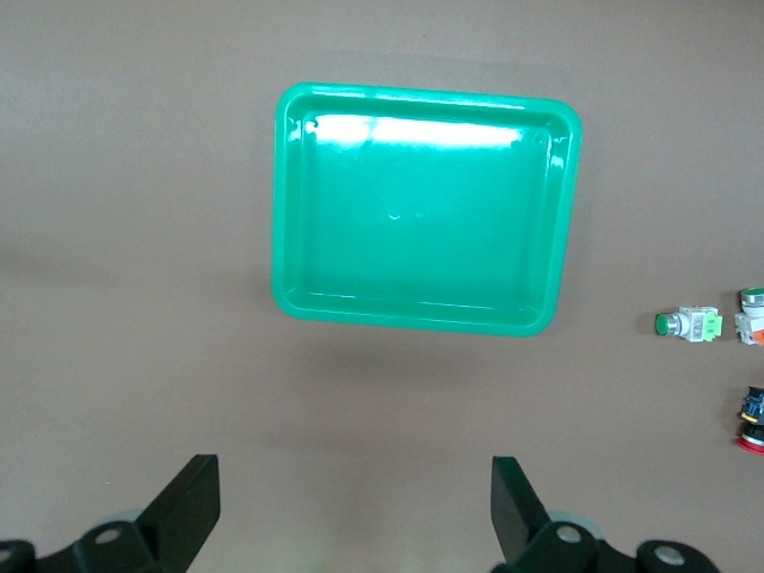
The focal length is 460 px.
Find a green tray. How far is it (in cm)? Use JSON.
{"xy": [423, 209], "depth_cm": 54.4}
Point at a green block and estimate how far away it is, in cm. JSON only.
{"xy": [690, 324], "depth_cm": 53.8}
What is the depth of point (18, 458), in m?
0.643
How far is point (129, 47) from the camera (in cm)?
51.9
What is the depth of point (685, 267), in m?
0.549
